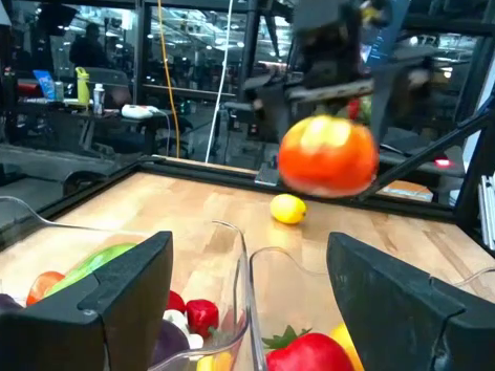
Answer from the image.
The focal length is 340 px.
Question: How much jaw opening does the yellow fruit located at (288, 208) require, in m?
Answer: 0.060 m.

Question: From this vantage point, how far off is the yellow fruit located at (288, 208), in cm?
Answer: 58.6 cm.

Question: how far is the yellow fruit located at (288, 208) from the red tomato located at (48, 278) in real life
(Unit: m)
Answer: 0.390 m.

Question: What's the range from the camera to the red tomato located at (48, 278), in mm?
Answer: 314 mm.

